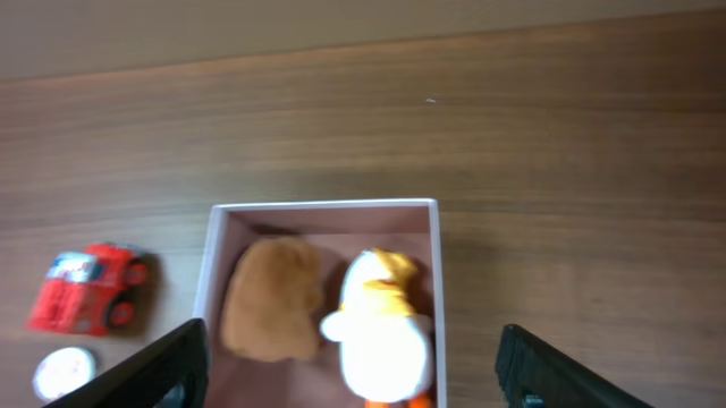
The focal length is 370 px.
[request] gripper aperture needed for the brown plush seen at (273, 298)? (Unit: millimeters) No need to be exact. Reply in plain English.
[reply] That'd be about 80mm.
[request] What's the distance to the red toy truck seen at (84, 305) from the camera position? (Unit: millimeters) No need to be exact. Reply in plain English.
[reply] The camera is 350mm from the red toy truck seen at (84, 305).
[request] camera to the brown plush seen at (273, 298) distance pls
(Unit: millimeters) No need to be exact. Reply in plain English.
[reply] It's 301mm away.
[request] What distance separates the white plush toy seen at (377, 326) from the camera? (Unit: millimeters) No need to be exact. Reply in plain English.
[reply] It's about 295mm away.
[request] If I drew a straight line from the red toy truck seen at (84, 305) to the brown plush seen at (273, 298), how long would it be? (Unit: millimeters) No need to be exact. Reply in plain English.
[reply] Roughly 202mm in a straight line.
